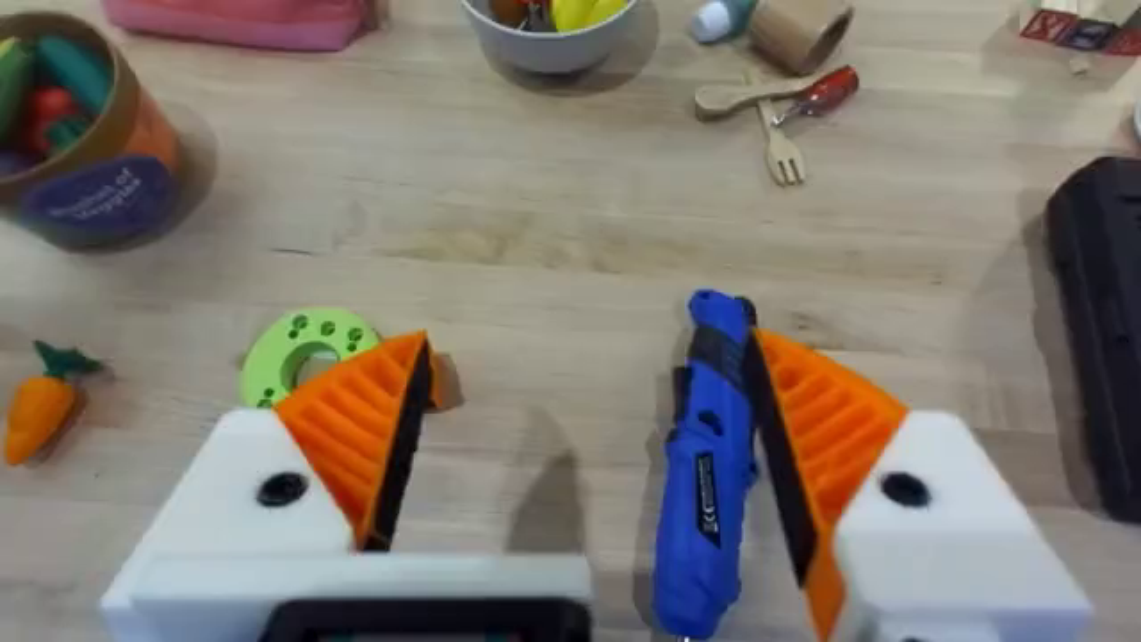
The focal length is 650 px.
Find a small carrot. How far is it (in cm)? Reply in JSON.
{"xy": [38, 412], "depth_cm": 39.6}
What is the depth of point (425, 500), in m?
0.398
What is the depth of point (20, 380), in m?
0.429
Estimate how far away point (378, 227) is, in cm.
47.3
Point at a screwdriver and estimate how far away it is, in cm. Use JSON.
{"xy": [838, 86], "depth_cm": 49.4}
